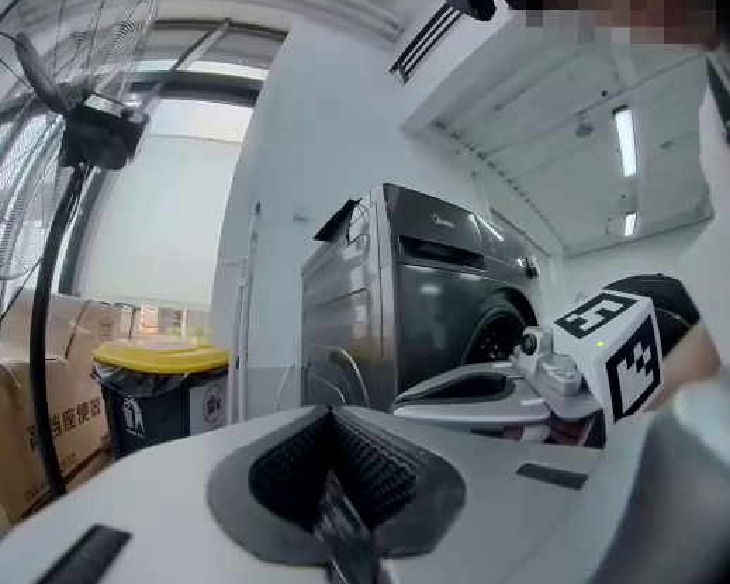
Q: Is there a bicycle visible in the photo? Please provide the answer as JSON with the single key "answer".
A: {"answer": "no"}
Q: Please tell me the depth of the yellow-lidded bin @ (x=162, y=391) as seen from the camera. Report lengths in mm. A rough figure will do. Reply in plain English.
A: The yellow-lidded bin @ (x=162, y=391) appears at a camera distance of 310 mm.
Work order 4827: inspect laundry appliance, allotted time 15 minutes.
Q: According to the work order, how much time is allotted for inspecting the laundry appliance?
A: 15 minutes
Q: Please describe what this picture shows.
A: The picture shows a wide-angle view of a white-walled room in which grippers are positioned near a front-loading laundry machine, with a lidded bin, cardboard boxes and a large fan to the left.
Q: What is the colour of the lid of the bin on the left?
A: The lid of the bin is yellow.
